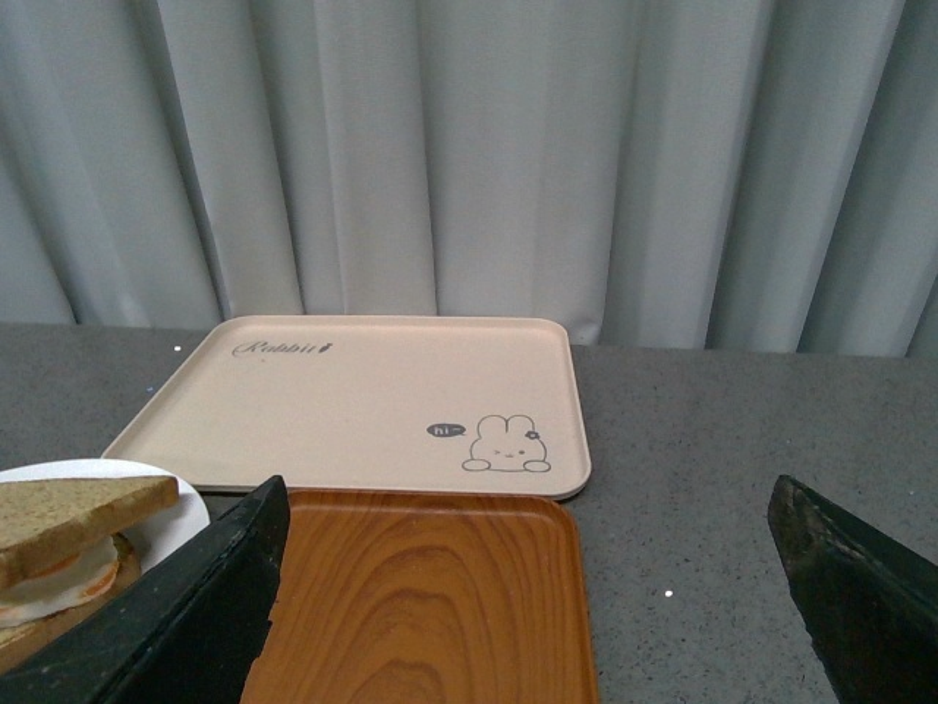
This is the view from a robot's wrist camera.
Operator: tool tip to the orange tray located at (418,597), distance please
Robot: Approx. 284 mm
Operator: Lateral offset direction of the plate located at (164,531) relative to the TCP: left or right?
Robot: Left
Operator: Would moving the gripper 300 mm in its pointing direction leave it still before the plate located at (164,531)? Write 1 for yes and 0 for no.
Robot: 0
Operator: What vertical jog, in the tool frame, puts the fingertips in line with the plate located at (164,531)?
Robot: Down by 215 mm
